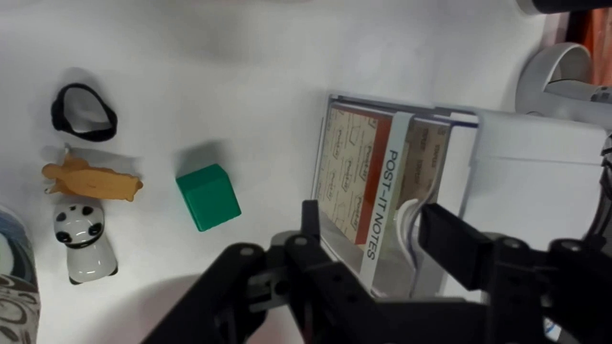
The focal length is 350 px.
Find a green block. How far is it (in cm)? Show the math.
Pixel: (204, 185)
Opposite edges: (198, 170), (221, 222)
Apparent span = √((221 − 198)² + (222 − 170)²) = 57 px
True span ≈ 3.9 cm
Distance = focal length × true span / apparent span = 350 × 3.9 / 57 = 23.9 cm
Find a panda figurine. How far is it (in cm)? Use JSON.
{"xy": [79, 218], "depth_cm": 19.8}
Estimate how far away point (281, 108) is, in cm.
25.6
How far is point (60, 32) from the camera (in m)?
0.184
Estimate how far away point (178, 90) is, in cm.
21.9
